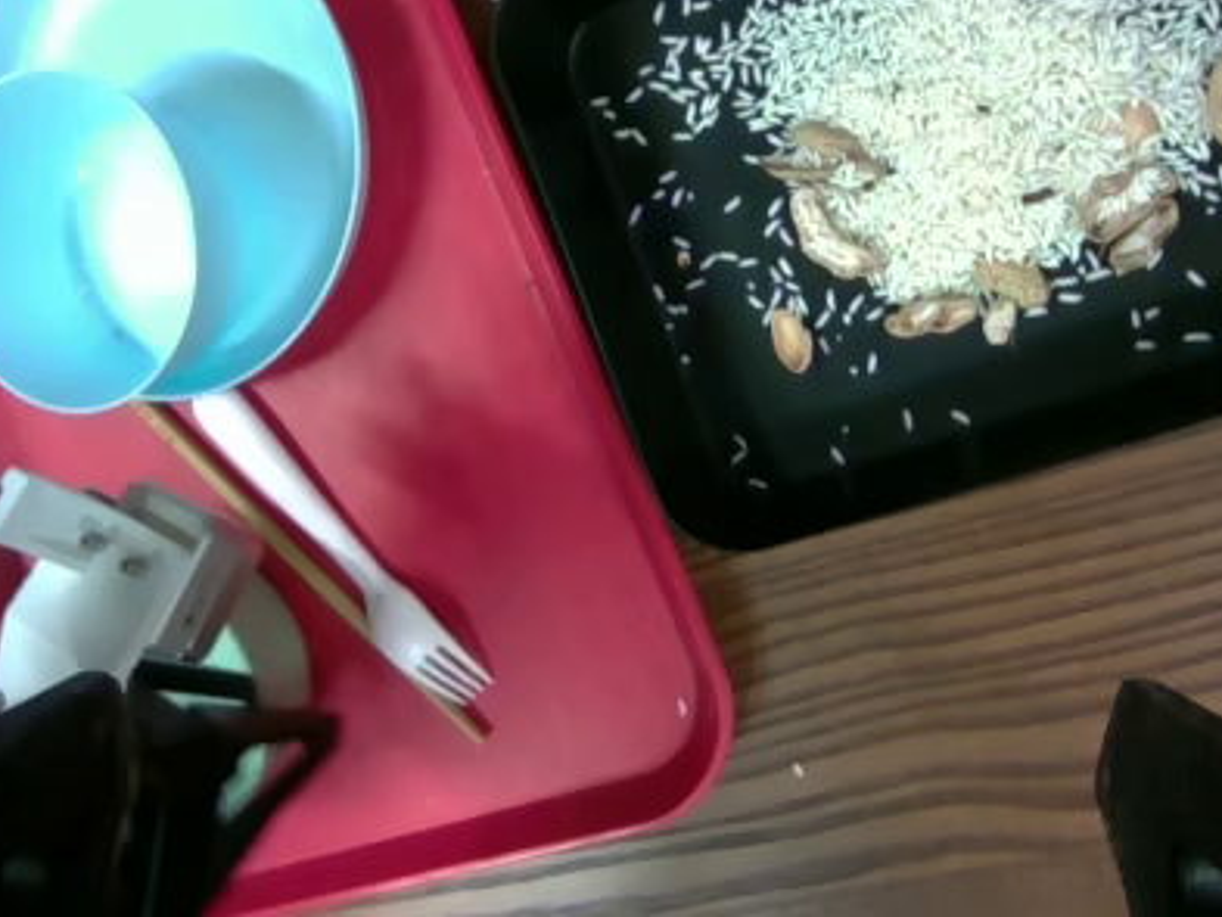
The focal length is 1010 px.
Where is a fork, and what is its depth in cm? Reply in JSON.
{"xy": [421, 648], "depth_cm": 36.8}
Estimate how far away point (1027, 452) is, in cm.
29.3
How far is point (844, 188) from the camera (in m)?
0.306
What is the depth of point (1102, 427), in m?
0.286
